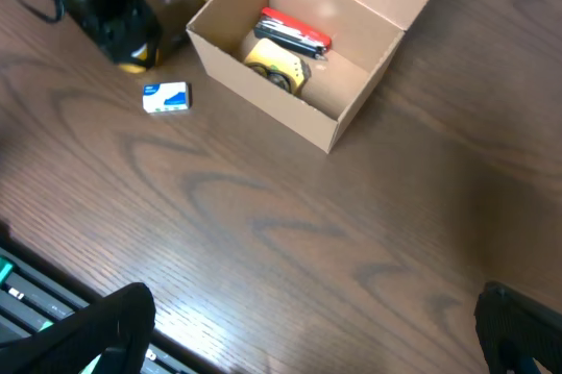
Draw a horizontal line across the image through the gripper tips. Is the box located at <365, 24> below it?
no

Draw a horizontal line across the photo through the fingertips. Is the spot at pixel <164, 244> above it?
yes

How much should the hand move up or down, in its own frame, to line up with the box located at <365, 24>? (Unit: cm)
7.9 up

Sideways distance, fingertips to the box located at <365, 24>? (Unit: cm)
6.1 right

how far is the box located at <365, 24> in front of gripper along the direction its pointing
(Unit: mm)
358

